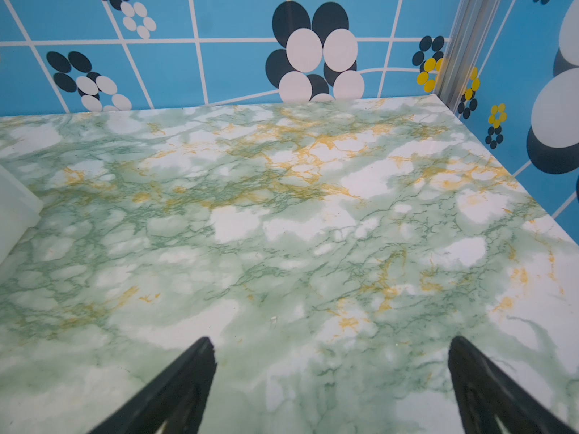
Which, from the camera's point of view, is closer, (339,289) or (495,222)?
(339,289)

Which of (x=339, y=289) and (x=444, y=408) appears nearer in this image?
(x=444, y=408)

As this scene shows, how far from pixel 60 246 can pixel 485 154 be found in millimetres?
449

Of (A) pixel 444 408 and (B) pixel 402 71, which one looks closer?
(A) pixel 444 408

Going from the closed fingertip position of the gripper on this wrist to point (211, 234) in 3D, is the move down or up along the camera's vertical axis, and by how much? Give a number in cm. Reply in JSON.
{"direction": "up", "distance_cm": 3.4}

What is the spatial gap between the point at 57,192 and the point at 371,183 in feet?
1.045

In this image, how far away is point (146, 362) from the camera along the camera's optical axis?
0.559ft

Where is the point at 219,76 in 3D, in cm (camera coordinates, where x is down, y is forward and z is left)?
(-20.7, 39.7, 10.6)

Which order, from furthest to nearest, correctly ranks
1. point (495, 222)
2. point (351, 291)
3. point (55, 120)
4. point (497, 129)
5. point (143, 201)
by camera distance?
1. point (55, 120)
2. point (497, 129)
3. point (143, 201)
4. point (495, 222)
5. point (351, 291)

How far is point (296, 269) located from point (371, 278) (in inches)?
2.40

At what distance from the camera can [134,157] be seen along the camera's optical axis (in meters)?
0.310

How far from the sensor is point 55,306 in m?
0.200

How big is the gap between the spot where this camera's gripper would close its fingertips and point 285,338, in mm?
81

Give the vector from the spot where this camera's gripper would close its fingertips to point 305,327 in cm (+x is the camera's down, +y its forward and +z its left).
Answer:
(2.4, 7.7, 0.1)

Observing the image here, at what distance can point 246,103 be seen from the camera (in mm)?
424

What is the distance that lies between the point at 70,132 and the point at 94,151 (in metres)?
0.062

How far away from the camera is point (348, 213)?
0.762 ft

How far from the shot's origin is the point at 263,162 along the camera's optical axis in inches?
11.44

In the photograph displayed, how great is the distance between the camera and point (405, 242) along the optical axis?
0.677 ft

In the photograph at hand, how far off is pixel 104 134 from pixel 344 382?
0.381 m

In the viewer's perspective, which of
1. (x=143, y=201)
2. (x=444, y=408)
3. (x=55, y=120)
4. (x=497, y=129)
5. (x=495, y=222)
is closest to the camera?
(x=444, y=408)

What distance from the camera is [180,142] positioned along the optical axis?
1.065ft

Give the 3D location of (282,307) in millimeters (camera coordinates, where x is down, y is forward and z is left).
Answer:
(62, 182, 4)

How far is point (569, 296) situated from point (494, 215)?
8.2 cm

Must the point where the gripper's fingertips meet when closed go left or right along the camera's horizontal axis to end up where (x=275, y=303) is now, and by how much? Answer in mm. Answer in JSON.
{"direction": "left", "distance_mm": 22}

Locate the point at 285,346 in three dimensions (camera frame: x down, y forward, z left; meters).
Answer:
(0.081, 0.166, 0.001)

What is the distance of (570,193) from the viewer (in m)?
0.237
